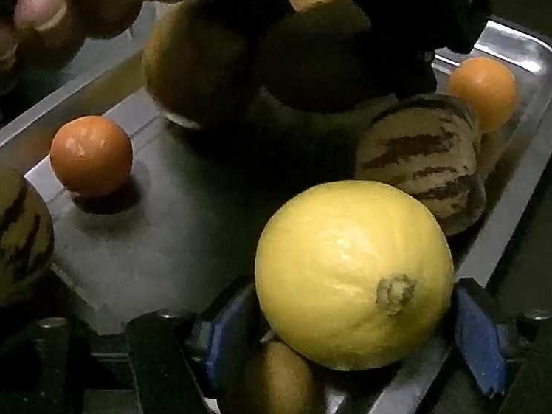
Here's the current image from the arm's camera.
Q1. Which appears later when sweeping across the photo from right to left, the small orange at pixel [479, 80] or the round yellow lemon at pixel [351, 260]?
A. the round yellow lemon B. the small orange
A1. A

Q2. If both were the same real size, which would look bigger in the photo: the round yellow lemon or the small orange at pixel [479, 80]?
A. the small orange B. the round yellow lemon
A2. B

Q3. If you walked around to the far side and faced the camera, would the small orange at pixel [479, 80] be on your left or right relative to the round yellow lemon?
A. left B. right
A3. A

